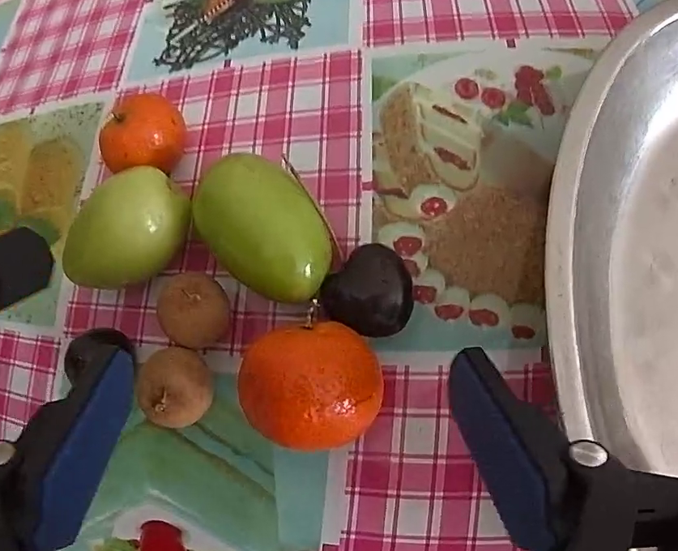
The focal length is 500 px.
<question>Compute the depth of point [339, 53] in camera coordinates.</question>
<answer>Approximately 19.2 cm.</answer>
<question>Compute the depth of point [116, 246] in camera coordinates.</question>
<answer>Approximately 15.5 cm.</answer>
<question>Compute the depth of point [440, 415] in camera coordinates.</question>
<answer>Approximately 14.9 cm.</answer>
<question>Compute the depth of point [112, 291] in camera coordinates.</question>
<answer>Approximately 18.6 cm.</answer>
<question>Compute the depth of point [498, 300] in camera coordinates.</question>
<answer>Approximately 15.5 cm.</answer>
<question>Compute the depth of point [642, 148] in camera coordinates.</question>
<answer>Approximately 15.0 cm.</answer>
